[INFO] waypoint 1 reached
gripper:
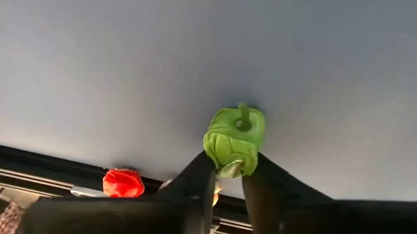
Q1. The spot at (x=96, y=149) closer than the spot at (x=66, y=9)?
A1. No

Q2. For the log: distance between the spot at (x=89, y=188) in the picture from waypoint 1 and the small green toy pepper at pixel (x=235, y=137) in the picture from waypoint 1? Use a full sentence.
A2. The distance of the spot at (x=89, y=188) in the picture from waypoint 1 from the small green toy pepper at pixel (x=235, y=137) in the picture from waypoint 1 is about 5.2 inches.

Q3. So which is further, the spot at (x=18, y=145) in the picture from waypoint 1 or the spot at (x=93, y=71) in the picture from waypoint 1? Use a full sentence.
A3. Of the spot at (x=18, y=145) in the picture from waypoint 1 and the spot at (x=93, y=71) in the picture from waypoint 1, the more distant from the viewpoint is the spot at (x=18, y=145) in the picture from waypoint 1.

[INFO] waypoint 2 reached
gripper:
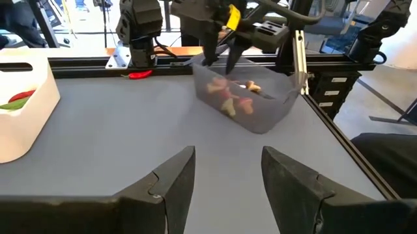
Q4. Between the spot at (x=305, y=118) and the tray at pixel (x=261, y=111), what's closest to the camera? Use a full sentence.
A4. For the spot at (x=305, y=118) versus the tray at pixel (x=261, y=111), closer to the camera is the tray at pixel (x=261, y=111).

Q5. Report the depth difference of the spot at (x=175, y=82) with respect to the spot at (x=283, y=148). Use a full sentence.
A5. Along the optical axis, the spot at (x=175, y=82) is offset behind the spot at (x=283, y=148) by 5.4 inches.

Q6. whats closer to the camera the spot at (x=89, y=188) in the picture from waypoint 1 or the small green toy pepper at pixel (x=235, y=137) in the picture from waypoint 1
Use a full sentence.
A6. Comparing the spot at (x=89, y=188) in the picture from waypoint 1 and the small green toy pepper at pixel (x=235, y=137) in the picture from waypoint 1, the smaller distance from the camera belongs to the small green toy pepper at pixel (x=235, y=137) in the picture from waypoint 1.

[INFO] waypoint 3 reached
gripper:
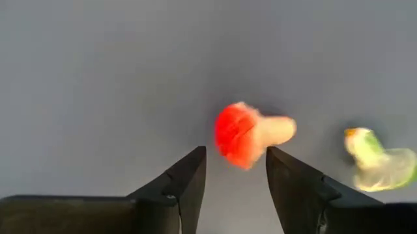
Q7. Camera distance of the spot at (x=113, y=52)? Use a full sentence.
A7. Along the camera's viewing axis, the spot at (x=113, y=52) is 4.8 inches out.

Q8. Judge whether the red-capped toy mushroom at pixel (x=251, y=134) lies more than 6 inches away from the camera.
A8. No

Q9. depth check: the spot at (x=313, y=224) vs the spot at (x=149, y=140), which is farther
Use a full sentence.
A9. Of the spot at (x=313, y=224) and the spot at (x=149, y=140), the one sitting further away is the spot at (x=149, y=140).

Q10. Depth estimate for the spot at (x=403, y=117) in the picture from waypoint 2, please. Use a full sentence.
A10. The range from the camera to the spot at (x=403, y=117) in the picture from waypoint 2 is 68.4 inches.

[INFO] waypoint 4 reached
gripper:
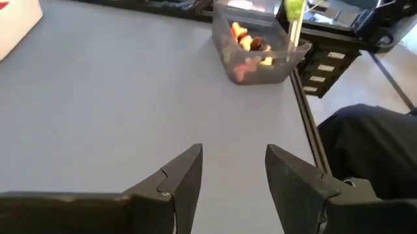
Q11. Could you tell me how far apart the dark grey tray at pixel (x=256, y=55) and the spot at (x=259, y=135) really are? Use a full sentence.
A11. The real-world distance between the dark grey tray at pixel (x=256, y=55) and the spot at (x=259, y=135) is approximately 5.1 inches.

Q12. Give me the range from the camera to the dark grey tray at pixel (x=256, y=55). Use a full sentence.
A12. The camera sees the dark grey tray at pixel (x=256, y=55) at a depth of 13.4 inches.

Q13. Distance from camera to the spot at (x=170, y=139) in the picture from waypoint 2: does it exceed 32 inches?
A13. No

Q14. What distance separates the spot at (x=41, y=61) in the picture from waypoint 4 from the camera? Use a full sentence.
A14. The estimated depth of the spot at (x=41, y=61) in the picture from waypoint 4 from the camera is 13.8 inches.

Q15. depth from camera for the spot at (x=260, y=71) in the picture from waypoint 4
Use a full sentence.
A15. The z-distance from the camera to the spot at (x=260, y=71) in the picture from waypoint 4 is 14.7 inches.

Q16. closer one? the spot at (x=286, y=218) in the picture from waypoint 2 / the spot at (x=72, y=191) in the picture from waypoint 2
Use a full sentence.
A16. Looking at the spot at (x=286, y=218) in the picture from waypoint 2 and the spot at (x=72, y=191) in the picture from waypoint 2, what sits nearer the lens is the spot at (x=286, y=218) in the picture from waypoint 2.

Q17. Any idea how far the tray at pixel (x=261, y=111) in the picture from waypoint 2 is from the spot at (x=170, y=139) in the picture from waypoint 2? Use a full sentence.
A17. The tray at pixel (x=261, y=111) in the picture from waypoint 2 and the spot at (x=170, y=139) in the picture from waypoint 2 are 6.1 inches apart.

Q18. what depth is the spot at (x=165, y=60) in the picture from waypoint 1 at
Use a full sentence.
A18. The camera sees the spot at (x=165, y=60) in the picture from waypoint 1 at a depth of 3.0 inches.

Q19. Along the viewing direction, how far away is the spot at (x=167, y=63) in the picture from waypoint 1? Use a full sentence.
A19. The camera is separated from the spot at (x=167, y=63) in the picture from waypoint 1 by 3.1 inches.

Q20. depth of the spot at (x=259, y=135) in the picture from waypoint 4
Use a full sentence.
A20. The spot at (x=259, y=135) in the picture from waypoint 4 appears at a camera distance of 13.4 inches.

